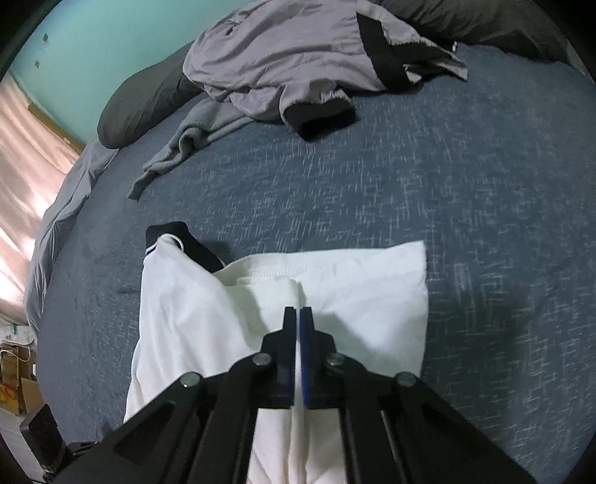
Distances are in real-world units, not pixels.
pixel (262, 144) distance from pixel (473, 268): 254 millimeters
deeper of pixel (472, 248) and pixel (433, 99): Pixel (433, 99)
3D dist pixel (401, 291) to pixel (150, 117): 838 millimeters
